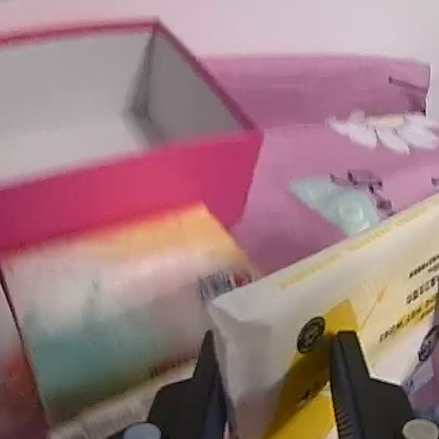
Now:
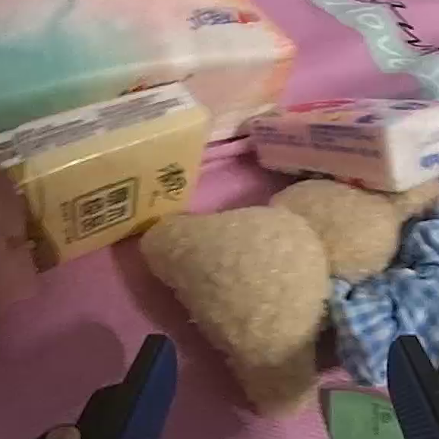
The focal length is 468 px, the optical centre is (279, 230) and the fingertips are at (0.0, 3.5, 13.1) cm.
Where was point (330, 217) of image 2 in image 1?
out of view
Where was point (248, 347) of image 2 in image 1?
out of view
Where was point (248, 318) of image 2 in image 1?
out of view
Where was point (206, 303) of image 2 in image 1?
out of view
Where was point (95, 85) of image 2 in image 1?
[132, 369]
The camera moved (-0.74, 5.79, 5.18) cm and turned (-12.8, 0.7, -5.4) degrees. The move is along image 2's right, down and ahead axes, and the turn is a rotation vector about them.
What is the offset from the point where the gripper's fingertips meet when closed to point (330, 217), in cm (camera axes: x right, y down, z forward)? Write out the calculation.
Match in image 1: out of view, so can't triangulate
Depth by eye ≈ 15.1 cm
Right of the camera = (x - centre x) * depth / focal length = (330 - 279) * 15.1 / 468 = 1.6 cm
Down from the camera = (y - centre y) * depth / focal length = (217 - 230) * 15.1 / 468 = -0.4 cm
Offset = (right, down, depth) - fingertips = (1.6, -0.4, 15.1) - (0.0, 3.5, 13.1) = (1.6, -3.9, 2.0) cm
If I closed now, would that point be between the fingertips? no
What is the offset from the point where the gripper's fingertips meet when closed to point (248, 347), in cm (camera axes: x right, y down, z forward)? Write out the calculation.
Match in image 1: out of view, so can't triangulate
Depth by eye ≈ 13.0 cm
Right of the camera = (x - centre x) * depth / focal length = (248 - 279) * 13.0 / 468 = -0.9 cm
Down from the camera = (y - centre y) * depth / focal length = (347 - 230) * 13.0 / 468 = 3.2 cm
Offset = (right, down, depth) - fingertips = (-0.9, 3.2, 13.0) - (0.0, 3.5, 13.1) = (-0.9, -0.3, -0.1) cm
If I closed now, would that point be between the fingertips? yes
